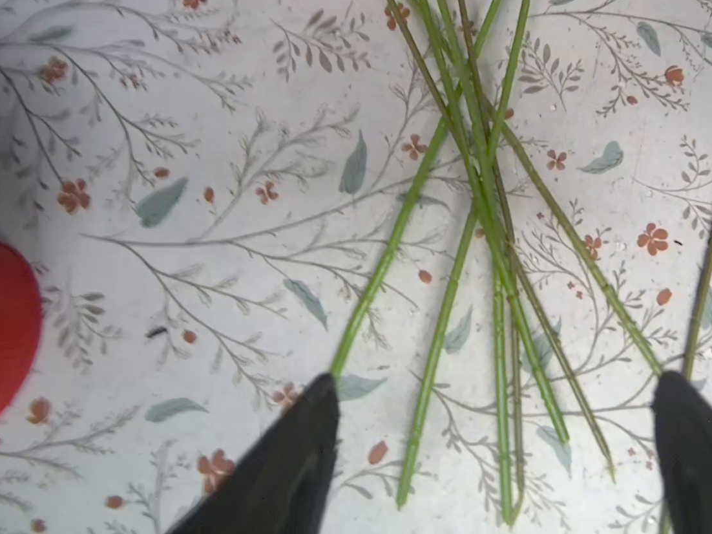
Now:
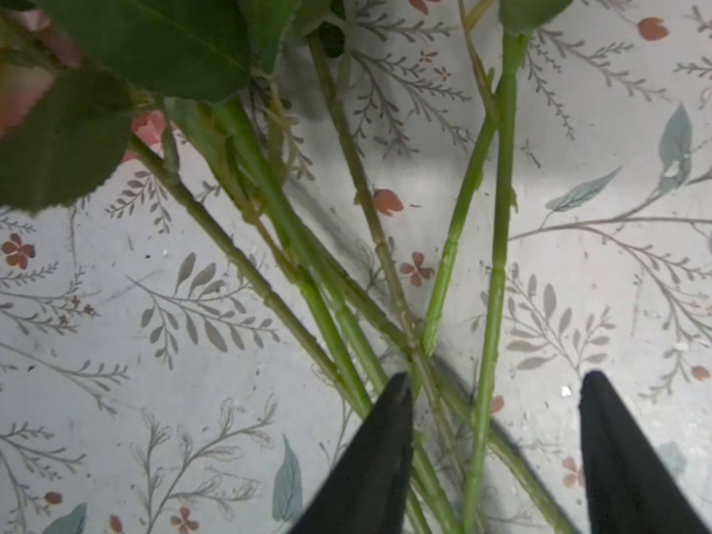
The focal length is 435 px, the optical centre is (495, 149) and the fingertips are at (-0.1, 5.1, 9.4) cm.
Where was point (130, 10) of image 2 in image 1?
out of view
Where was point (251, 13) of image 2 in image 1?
out of view
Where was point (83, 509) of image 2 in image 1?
[184, 182]
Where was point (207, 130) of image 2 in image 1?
out of view
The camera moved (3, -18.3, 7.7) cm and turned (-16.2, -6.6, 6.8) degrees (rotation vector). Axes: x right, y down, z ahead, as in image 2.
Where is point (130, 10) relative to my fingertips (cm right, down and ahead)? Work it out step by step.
Match in image 1: out of view, so can't triangulate
Depth by eye ~ 9.4 cm
Right of the camera ~ -8.0 cm
Down from the camera ~ -2.8 cm
From the fingertips = (right, down, depth) - fingertips = (-8.0, -2.8, 9.4) - (-0.1, 5.1, 9.4) = (-7.9, -7.9, 0.0) cm
Between the fingers? no
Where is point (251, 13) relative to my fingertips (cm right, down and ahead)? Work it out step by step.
Match in image 1: out of view, so can't triangulate
Depth by eye ~ 11.1 cm
Right of the camera ~ -6.3 cm
Down from the camera ~ -3.3 cm
From the fingertips = (right, down, depth) - fingertips = (-6.3, -3.3, 11.1) - (-0.1, 5.1, 9.4) = (-6.2, -8.4, 1.7) cm
Between the fingers? no
